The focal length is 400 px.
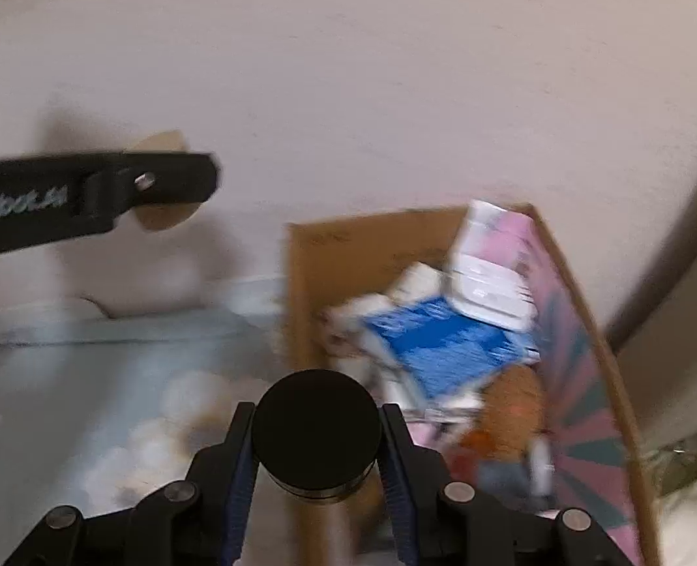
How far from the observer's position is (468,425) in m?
0.219

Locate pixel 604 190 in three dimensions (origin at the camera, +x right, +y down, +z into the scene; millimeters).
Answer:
(177, -65, 229)

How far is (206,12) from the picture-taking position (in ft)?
0.499

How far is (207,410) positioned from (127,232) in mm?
150

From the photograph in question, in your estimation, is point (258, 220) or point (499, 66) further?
point (258, 220)

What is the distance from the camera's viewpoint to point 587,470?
0.184 metres

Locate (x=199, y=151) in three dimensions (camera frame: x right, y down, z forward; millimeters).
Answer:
(-85, -78, 213)

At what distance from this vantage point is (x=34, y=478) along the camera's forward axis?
9.04 inches

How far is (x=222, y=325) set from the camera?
0.327 m

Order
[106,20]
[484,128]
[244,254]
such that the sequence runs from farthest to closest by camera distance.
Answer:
[244,254] → [484,128] → [106,20]

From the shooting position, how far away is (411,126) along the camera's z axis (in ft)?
0.685

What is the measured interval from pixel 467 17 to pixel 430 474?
0.197m

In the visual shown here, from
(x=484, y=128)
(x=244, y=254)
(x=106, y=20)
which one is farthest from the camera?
(x=244, y=254)

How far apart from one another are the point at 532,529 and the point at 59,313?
1.401ft

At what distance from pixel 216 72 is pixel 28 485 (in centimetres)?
34.9

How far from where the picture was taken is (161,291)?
1.045 feet

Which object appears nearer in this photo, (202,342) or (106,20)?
(106,20)

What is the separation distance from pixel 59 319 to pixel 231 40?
328 mm

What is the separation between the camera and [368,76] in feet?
0.613

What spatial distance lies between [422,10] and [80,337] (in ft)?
1.249

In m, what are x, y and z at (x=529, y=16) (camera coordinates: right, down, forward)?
(0.095, -0.136, 0.156)

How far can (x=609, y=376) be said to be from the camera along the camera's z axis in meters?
0.184

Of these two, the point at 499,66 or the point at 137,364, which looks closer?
the point at 499,66
